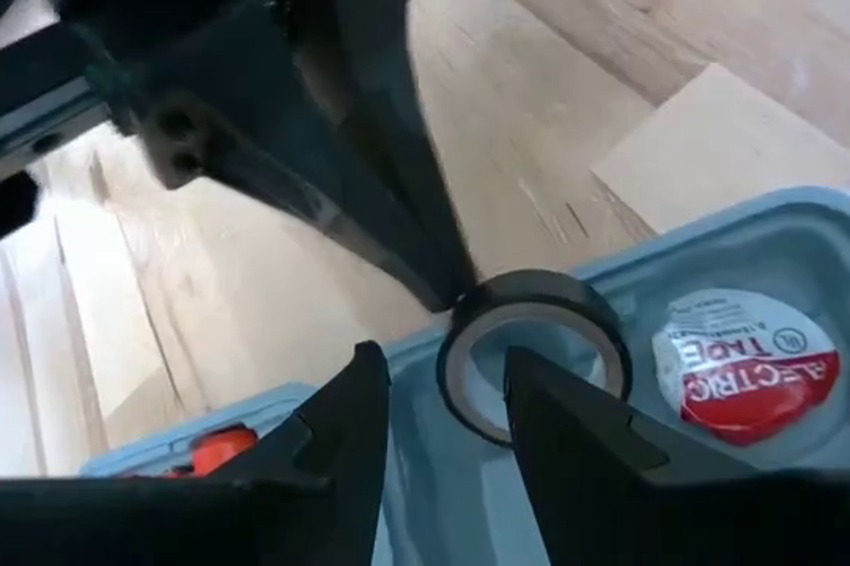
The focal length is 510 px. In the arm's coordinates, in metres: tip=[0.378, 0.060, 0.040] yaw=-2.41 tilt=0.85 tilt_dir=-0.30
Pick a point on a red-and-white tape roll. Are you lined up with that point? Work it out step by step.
Red-and-white tape roll: at (746, 370)
Spot straight below the gripper: (482, 382)
Gap right in the picture ~ 0.055 m
Gap up in the picture ~ -0.001 m
Picture right, in the arm's axes = (cos(yaw), sin(yaw)) = (cos(-2.41), sin(-2.41)) = (-0.744, -0.668)
Picture up, in the arm's axes = (-sin(yaw), cos(yaw)) = (0.668, -0.744)
Move = gap right * picture right + gap up * picture up = 0.055 * (-0.744, -0.668) + (-0.001) * (0.668, -0.744) = (-0.042, -0.036) m
Goal = tip + move = (0.378, 0.060) + (-0.042, -0.036) = (0.336, 0.024) m
Distance to move = sqrt((-0.042)**2 + (-0.036)**2) = 0.055 m
Lined up (within 0.02 m)? 0.055 >= 0.02, so no
